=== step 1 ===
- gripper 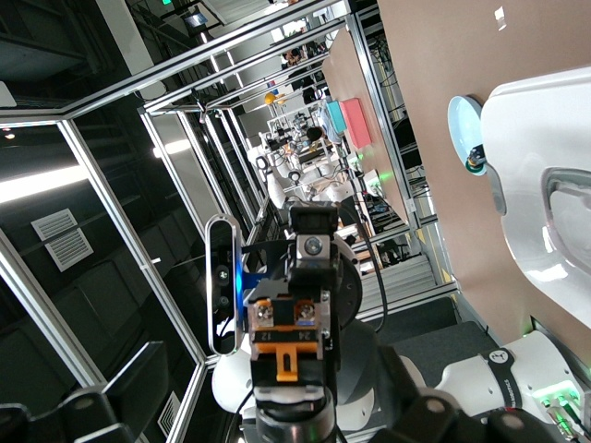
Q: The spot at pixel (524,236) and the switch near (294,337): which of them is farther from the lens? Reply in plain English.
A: Looks like the spot at pixel (524,236).
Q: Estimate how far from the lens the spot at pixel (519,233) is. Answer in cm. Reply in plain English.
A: Estimated at 40.0cm.
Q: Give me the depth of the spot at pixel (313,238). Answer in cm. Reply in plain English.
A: The depth is 18.9cm.
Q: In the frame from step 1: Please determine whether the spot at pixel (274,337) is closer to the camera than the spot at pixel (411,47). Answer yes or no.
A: yes
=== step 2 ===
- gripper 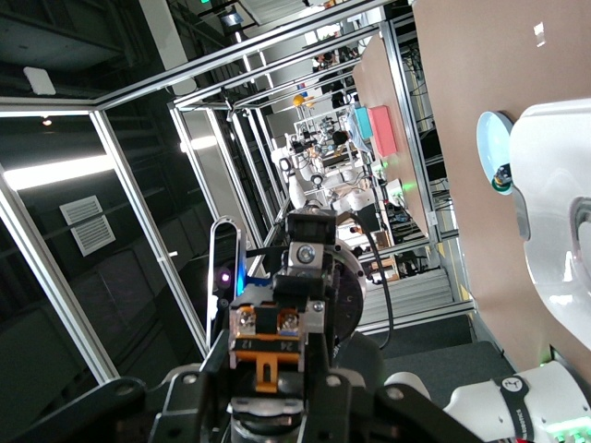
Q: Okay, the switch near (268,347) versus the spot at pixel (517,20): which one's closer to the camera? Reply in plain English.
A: That's the switch near (268,347).
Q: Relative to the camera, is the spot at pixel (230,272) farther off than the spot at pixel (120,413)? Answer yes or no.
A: yes
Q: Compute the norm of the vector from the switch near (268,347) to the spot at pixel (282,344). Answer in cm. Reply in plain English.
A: My estimate is 0.5cm.
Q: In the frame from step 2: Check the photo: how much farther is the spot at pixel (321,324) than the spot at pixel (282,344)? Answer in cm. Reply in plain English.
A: Estimated 2.6cm.
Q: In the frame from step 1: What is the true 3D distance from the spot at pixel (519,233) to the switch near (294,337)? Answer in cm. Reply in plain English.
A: Roughly 35.4cm in a straight line.
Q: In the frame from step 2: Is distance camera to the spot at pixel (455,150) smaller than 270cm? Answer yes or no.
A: yes
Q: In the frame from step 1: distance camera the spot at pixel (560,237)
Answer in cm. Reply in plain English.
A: I'd estimate 32.7cm.
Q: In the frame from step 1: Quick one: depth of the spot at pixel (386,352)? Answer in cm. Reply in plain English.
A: That's 13.9cm.
